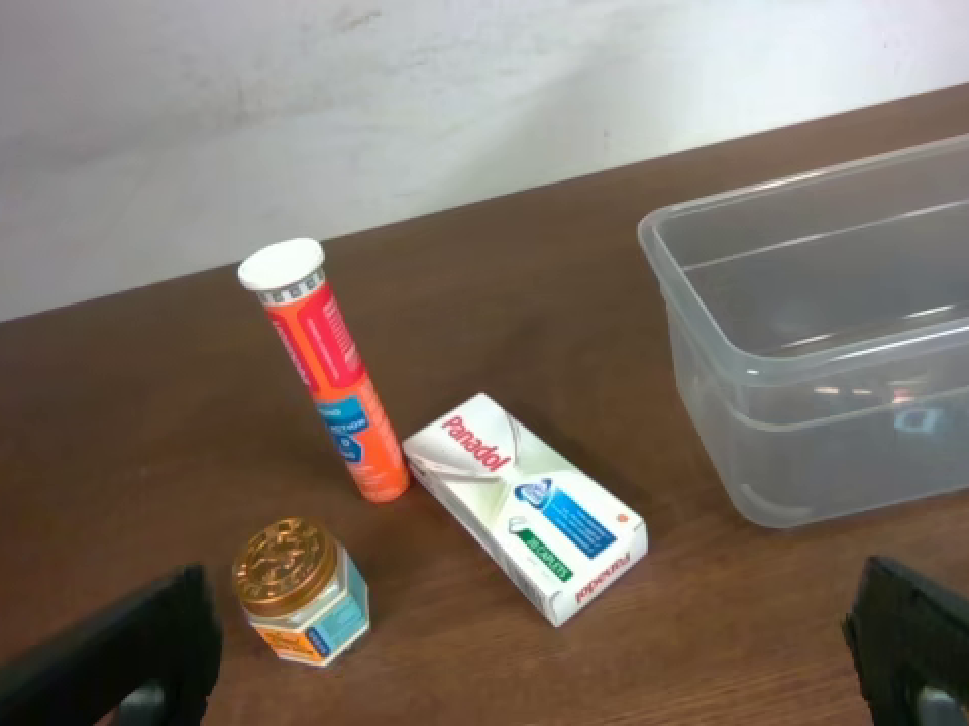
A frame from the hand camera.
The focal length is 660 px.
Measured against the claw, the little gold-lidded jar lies left.
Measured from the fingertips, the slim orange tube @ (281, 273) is 20.1 cm away.
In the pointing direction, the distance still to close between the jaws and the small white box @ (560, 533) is 13.9 cm.
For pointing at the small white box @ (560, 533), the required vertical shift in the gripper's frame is down.
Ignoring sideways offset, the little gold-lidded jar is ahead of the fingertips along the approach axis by 11.1 cm.
